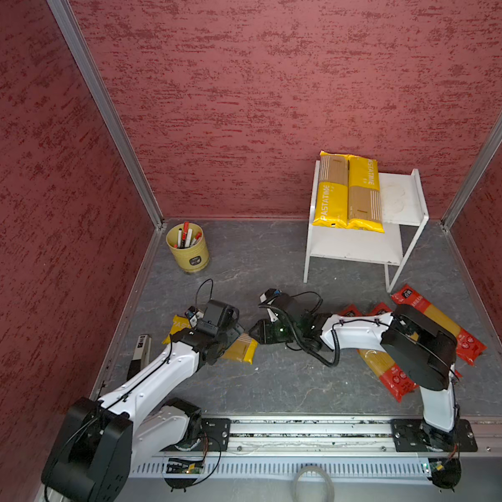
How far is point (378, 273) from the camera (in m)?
1.077
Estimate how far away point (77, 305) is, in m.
0.796
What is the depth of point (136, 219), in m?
1.112
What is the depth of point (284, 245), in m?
1.153
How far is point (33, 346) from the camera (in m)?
0.667
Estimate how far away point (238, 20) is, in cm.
73.4
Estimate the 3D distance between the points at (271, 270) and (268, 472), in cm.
57.7
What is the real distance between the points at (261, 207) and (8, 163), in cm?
76.2
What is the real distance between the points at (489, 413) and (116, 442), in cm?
87.1
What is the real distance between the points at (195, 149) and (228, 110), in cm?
18.9
